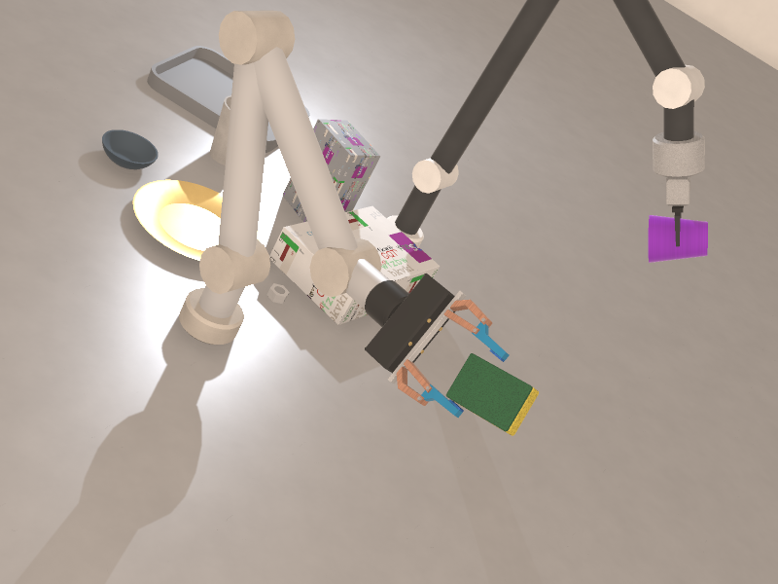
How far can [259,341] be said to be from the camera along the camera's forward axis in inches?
58.14

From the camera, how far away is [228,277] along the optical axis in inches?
53.72

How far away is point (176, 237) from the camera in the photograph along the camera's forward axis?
1.571 metres

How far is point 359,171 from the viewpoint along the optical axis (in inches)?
67.37

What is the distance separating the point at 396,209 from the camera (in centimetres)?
193.2

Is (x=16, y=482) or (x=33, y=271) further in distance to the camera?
(x=33, y=271)

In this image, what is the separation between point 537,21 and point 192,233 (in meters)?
0.584

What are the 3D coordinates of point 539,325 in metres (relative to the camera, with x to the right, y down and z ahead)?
(0.250, 0.056, 1.837)

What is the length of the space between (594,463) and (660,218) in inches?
14.36

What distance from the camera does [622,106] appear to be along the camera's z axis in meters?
2.933

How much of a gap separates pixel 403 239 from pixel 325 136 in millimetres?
201

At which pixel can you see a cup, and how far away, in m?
[667, 238], 1.550 m

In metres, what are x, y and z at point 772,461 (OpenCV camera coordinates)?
(0.635, 0.281, 1.827)

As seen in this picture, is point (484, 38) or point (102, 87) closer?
point (102, 87)

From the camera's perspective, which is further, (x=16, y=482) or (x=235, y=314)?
(x=235, y=314)

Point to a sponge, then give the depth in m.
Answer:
(492, 394), 1.188 m

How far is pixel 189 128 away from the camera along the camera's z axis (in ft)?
6.014

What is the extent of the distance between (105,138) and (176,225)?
0.621 ft

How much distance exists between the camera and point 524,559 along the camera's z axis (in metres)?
1.372
